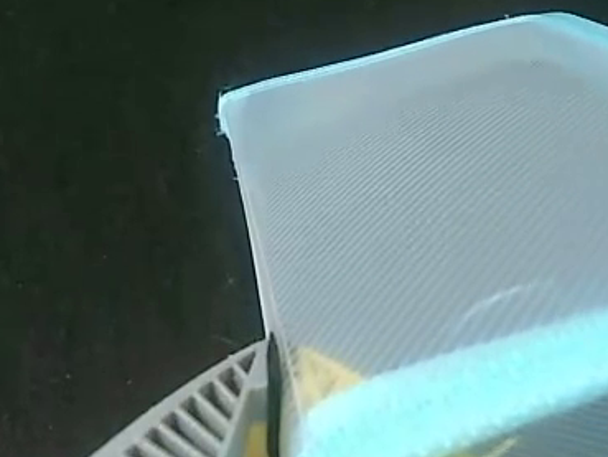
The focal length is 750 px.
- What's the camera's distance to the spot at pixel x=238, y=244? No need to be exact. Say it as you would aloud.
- Two hundred eighty millimetres
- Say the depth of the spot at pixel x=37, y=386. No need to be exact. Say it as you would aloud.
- Two hundred eighty-three millimetres
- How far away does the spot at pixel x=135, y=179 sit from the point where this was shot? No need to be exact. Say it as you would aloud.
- Two hundred eighty-nine millimetres
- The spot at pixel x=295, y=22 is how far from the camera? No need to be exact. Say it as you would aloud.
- Two hundred eighty-eight millimetres
